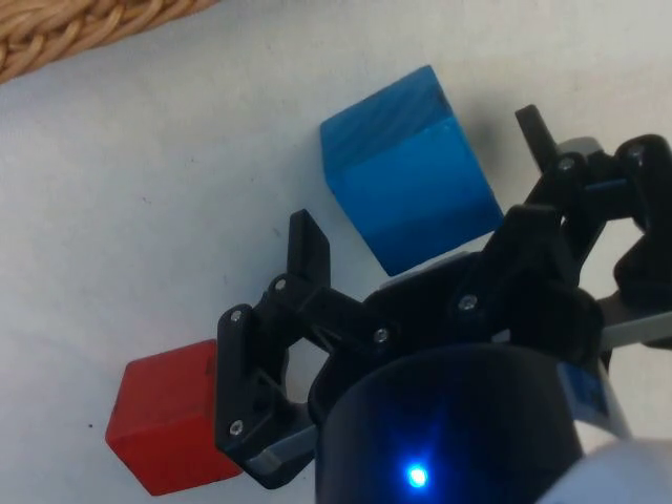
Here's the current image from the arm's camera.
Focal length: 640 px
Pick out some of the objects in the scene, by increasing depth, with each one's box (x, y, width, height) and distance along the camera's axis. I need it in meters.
brown wicker basket: [0, 0, 216, 84], 0.169 m
blue cube: [320, 66, 182, 209], 0.208 m
red cube: [106, 340, 136, 156], 0.286 m

